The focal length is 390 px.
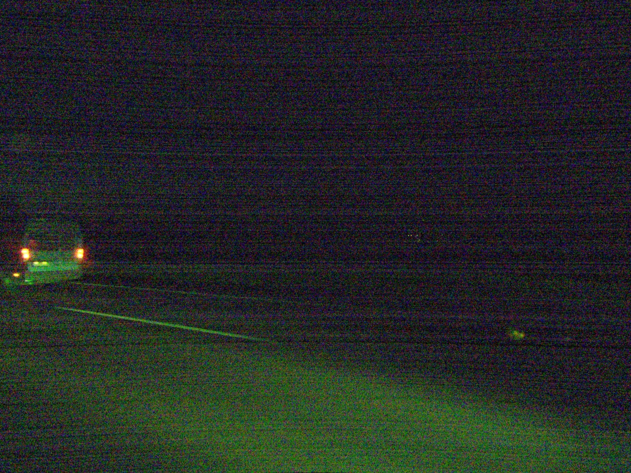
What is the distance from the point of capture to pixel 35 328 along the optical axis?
713cm

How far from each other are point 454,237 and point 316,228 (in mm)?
19534

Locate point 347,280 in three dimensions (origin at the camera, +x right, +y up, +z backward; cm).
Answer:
(116, -154, -1421)

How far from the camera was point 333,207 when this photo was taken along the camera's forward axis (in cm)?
4063

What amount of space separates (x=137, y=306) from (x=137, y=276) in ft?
36.3

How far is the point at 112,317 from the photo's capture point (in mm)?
8167

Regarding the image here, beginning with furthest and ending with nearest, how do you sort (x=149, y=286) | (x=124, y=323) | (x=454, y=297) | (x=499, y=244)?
(x=499, y=244) > (x=149, y=286) > (x=454, y=297) > (x=124, y=323)

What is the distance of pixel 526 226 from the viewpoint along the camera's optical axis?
22038 millimetres

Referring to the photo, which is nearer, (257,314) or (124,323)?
(124,323)

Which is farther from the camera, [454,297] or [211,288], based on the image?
[211,288]

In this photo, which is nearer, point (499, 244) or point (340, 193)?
point (499, 244)

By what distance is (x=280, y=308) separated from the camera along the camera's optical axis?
9.59 m

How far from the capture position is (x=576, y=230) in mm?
24856

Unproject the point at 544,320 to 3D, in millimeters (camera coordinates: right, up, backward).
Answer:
(4678, -1655, -7965)

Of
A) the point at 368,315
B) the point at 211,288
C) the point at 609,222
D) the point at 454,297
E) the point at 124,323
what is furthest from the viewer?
the point at 609,222

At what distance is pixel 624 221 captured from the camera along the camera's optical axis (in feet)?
115

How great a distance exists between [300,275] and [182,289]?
435 centimetres

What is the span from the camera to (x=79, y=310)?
9.23 m

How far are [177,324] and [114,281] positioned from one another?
11115 millimetres

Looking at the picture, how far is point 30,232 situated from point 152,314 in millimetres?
7545

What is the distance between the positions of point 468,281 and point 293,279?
6.42 meters

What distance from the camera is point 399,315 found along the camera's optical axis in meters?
8.68

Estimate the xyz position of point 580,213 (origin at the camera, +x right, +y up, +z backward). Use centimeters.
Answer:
(1680, 138, -2489)
